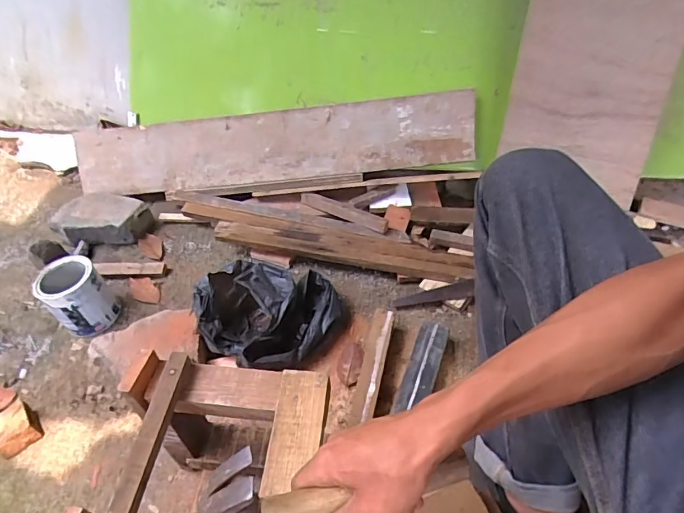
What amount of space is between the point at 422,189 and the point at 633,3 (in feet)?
1.893

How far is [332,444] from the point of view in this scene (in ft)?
1.144

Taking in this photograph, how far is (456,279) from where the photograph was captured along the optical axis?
928mm

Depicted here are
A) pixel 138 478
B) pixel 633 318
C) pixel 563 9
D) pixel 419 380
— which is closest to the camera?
pixel 633 318

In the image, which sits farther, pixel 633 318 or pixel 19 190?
pixel 19 190

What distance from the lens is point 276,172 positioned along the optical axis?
1.110 metres

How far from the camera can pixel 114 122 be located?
138.4 centimetres

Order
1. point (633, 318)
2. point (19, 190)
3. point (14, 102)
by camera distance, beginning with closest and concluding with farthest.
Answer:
point (633, 318), point (19, 190), point (14, 102)

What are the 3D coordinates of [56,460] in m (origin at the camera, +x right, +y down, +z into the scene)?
(-0.463, 0.332, 0.728)

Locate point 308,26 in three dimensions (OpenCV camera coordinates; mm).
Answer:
(-75, -527, 1025)

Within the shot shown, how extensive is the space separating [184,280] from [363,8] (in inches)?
29.05

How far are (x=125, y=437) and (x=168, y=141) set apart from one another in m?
0.698

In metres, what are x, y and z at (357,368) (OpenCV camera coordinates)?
(0.029, 0.208, 0.834)

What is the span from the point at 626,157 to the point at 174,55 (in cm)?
118.7

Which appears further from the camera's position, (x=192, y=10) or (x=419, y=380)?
(x=192, y=10)

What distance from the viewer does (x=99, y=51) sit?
128.6 cm

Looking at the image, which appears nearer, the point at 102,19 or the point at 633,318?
the point at 633,318

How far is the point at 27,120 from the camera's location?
4.675 feet

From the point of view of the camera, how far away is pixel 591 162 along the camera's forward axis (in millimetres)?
1029

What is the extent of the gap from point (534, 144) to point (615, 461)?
816 millimetres

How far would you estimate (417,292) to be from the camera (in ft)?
3.035

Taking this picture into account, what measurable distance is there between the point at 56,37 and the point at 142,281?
2.678ft

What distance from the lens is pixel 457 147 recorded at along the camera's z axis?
1069 millimetres
